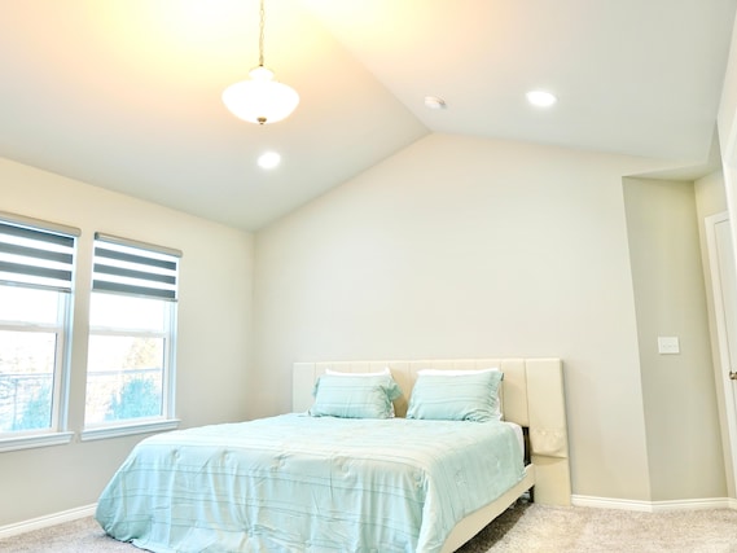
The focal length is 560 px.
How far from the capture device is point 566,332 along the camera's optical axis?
4.03 m

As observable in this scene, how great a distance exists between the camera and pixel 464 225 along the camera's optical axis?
14.8 feet

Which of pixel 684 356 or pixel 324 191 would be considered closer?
pixel 684 356

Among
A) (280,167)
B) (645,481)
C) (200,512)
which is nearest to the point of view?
(200,512)

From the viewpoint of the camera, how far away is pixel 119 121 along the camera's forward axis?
3.48m

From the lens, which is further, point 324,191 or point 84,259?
point 324,191

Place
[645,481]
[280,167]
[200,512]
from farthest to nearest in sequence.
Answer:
1. [280,167]
2. [645,481]
3. [200,512]

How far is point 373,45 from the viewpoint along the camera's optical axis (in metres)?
3.28

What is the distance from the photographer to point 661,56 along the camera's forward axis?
8.19ft

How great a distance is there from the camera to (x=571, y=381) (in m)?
3.98

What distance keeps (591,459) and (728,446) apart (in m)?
0.84

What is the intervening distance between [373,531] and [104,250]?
2.88 meters

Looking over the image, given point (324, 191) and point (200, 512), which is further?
point (324, 191)

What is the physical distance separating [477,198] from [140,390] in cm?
304

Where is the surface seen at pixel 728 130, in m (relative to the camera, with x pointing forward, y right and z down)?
(2.65, 1.66, -0.68)

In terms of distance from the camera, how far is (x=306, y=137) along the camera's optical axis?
13.9 feet

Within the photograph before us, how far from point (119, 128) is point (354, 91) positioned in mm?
1554

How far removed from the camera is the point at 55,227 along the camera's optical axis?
3697 millimetres

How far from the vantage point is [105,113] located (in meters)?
3.38

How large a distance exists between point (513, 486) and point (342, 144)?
2.76 metres

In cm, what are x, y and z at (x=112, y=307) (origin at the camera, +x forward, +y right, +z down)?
(417, -192, 23)

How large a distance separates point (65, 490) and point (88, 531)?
1.44 feet

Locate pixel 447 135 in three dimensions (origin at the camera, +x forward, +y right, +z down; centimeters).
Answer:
(467, 65, -116)
